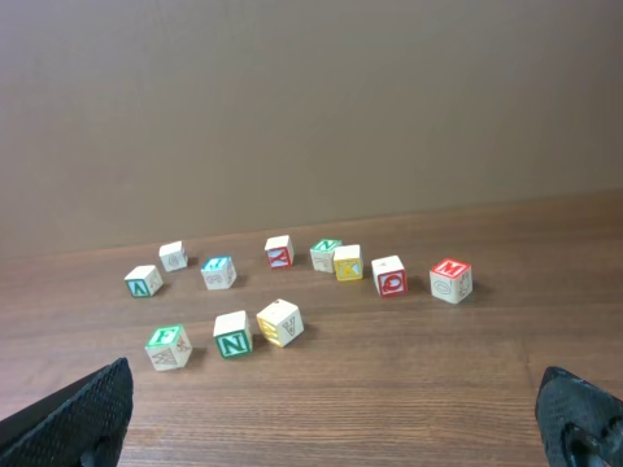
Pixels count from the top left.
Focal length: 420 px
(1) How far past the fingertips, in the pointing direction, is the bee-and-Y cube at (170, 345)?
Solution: roughly 239 mm
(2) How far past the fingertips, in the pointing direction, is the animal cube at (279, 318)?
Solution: roughly 256 mm
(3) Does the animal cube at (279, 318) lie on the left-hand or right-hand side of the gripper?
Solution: left
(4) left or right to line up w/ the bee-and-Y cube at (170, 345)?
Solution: left
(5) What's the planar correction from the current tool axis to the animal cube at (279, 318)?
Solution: left by 54 mm, down by 168 mm
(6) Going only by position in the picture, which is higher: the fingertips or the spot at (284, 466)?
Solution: the fingertips
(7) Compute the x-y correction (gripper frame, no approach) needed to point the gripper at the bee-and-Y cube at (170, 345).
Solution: left by 155 mm, down by 188 mm
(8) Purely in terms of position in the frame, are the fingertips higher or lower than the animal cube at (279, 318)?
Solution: lower
